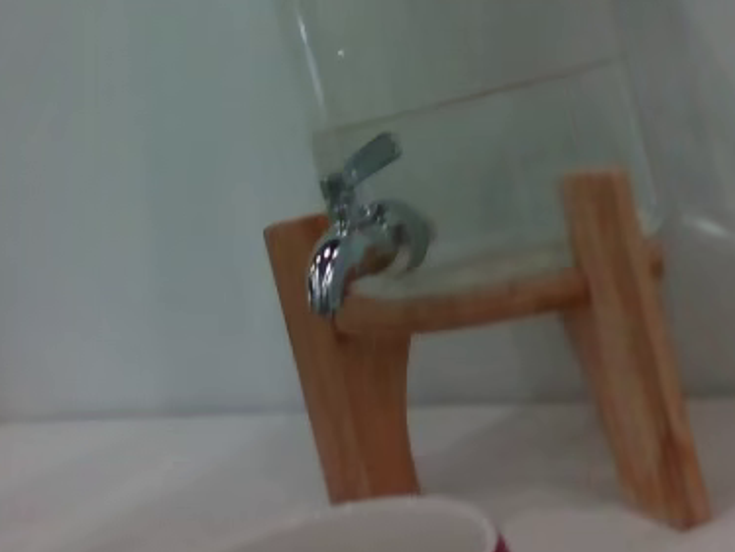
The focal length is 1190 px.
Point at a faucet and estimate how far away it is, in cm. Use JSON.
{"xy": [362, 230], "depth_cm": 48.9}
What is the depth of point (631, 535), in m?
0.469
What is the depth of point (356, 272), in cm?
47.8
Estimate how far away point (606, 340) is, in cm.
47.3
